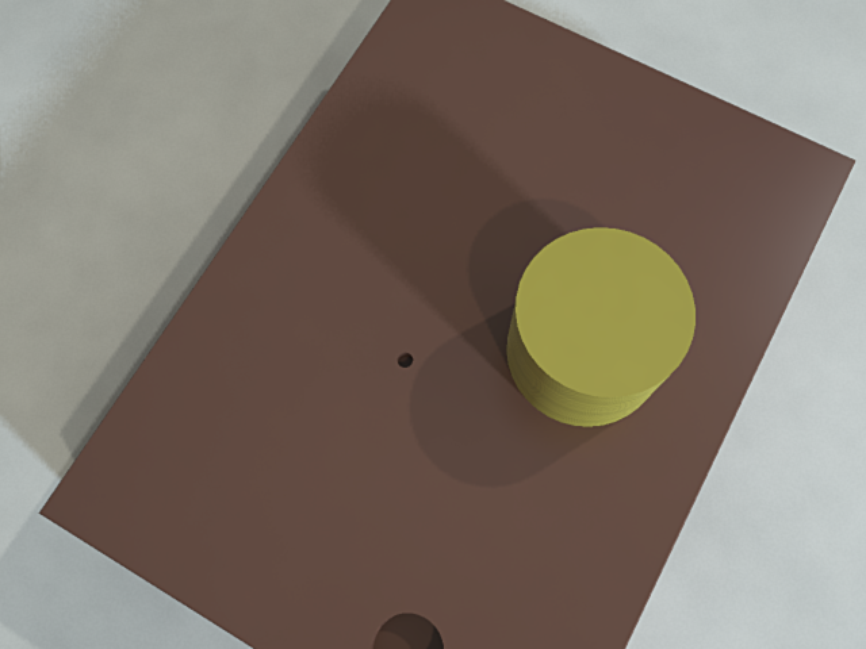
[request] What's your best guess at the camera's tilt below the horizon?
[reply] 72 deg
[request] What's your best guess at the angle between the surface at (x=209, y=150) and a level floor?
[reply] 0 deg
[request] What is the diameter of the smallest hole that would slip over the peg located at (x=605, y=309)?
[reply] 2 inches
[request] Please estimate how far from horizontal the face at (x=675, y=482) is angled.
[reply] 0 deg
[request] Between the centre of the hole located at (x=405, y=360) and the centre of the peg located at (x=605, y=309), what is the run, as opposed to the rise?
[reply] 2 inches
